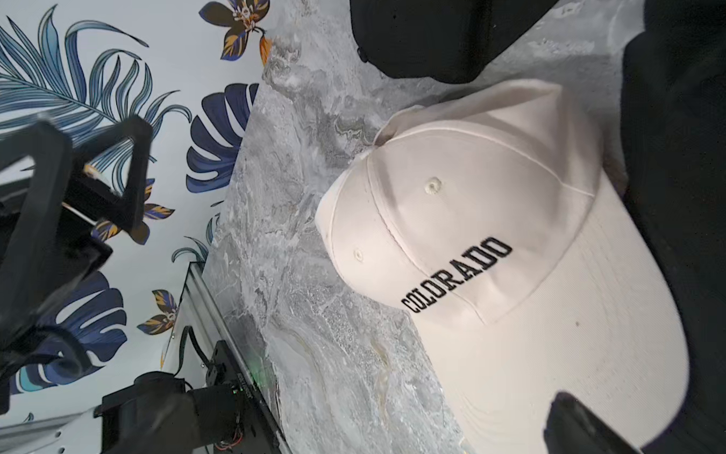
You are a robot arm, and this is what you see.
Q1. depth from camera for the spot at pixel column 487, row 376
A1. The spot at pixel column 487, row 376 is at a depth of 22.9cm.

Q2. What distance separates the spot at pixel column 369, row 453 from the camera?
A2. The spot at pixel column 369, row 453 sits 32.8cm from the camera.

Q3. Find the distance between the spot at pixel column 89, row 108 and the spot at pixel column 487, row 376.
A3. A string stretched from the spot at pixel column 89, row 108 to the spot at pixel column 487, row 376 would measure 60.4cm.

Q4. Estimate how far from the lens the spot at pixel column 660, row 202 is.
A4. Seen from the camera, the spot at pixel column 660, row 202 lies at a depth of 18.6cm.

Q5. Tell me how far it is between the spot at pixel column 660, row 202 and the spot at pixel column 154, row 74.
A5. Between the spot at pixel column 660, row 202 and the spot at pixel column 154, row 74, the distance is 62.9cm.

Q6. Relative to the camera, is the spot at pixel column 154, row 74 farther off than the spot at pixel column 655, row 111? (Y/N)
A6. Y

